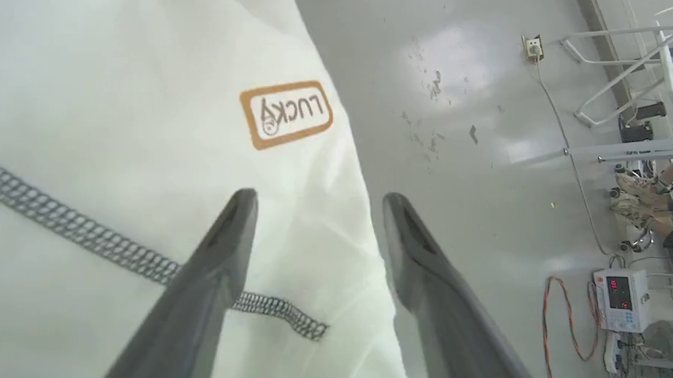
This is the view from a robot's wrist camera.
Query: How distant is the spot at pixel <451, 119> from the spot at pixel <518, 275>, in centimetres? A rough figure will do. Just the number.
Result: 54
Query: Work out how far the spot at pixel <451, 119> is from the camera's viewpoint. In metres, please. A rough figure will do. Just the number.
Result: 1.04
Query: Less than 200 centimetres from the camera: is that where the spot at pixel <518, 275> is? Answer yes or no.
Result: yes
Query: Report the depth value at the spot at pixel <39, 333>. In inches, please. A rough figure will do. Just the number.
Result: 4
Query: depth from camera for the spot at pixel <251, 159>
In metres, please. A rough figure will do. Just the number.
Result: 0.16
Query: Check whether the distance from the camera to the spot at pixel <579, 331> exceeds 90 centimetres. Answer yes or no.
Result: yes
